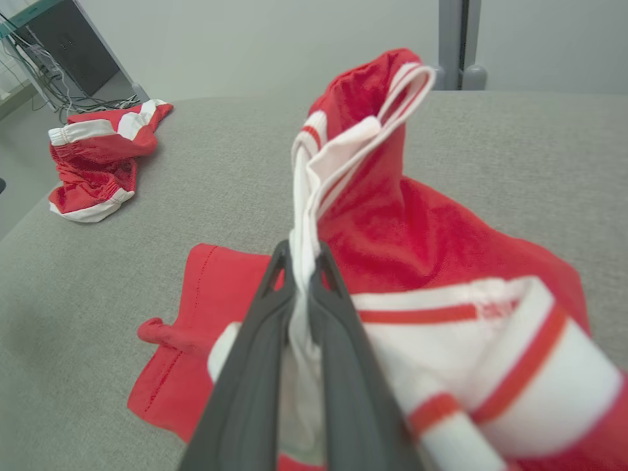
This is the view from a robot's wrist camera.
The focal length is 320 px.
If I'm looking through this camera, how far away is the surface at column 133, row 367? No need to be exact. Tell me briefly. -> The camera is 23cm from the surface at column 133, row 367.
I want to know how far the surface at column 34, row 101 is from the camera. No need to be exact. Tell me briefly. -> Close to 189cm.
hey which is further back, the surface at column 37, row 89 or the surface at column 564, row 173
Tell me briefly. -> The surface at column 37, row 89 sits farther back.
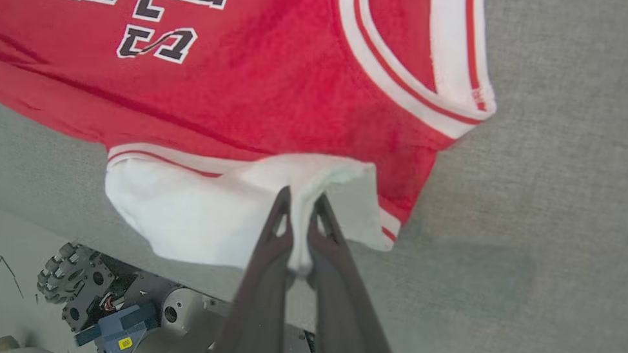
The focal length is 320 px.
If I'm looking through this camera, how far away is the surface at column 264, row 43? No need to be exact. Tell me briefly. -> The camera is 17cm from the surface at column 264, row 43.
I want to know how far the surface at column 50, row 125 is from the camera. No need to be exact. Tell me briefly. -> Close to 21cm.
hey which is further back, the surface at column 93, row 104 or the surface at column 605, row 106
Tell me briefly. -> The surface at column 93, row 104 sits farther back.
